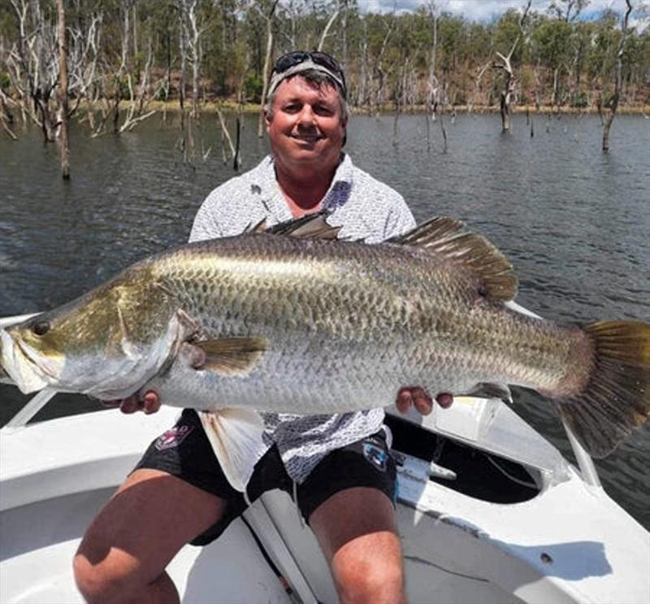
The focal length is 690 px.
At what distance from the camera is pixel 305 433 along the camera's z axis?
334 centimetres

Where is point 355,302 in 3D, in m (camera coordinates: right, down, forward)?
(0.12, 0.00, 2.70)

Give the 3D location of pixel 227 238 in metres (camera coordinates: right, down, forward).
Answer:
(-0.40, -0.26, 2.81)

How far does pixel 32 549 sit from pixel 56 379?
6.99 feet

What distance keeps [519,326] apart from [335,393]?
2.56 feet

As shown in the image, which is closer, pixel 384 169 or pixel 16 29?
pixel 384 169

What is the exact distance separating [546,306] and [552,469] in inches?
415

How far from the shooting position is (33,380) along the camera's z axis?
2.55 metres

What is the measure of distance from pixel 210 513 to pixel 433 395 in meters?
1.26

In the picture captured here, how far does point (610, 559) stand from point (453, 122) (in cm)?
6593

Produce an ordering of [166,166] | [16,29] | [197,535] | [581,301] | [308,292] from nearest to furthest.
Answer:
[308,292] < [197,535] < [581,301] < [166,166] < [16,29]

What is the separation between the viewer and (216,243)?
2773mm

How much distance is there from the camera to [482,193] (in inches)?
1052

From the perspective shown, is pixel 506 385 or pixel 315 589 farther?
pixel 315 589

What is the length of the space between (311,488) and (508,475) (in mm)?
1338

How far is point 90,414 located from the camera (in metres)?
4.34

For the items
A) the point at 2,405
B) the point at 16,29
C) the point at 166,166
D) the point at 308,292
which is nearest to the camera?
the point at 308,292

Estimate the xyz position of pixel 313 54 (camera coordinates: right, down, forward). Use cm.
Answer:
(-6, -135, 376)

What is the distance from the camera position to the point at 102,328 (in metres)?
2.62

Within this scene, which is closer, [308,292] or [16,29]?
[308,292]

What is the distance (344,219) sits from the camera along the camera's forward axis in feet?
11.9

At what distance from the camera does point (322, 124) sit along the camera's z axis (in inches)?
143

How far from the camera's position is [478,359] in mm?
2721
